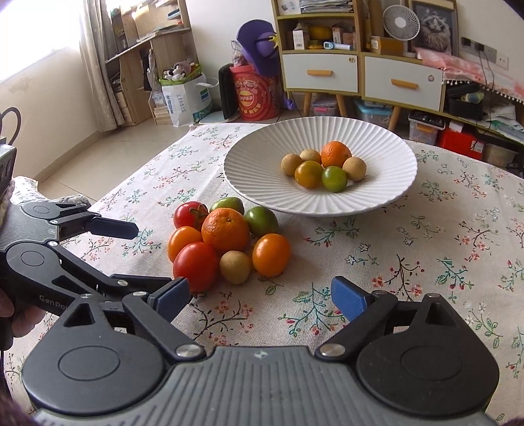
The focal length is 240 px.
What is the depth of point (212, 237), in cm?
19.1
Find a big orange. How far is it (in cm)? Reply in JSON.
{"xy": [226, 229], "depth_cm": 19.1}
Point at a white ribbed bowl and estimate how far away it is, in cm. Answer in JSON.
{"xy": [252, 163], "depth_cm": 26.7}
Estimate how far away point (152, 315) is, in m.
0.071
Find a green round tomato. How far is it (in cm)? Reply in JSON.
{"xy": [333, 176], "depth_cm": 22.5}
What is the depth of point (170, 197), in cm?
29.7
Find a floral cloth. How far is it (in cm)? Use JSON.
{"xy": [452, 237], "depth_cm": 17.9}
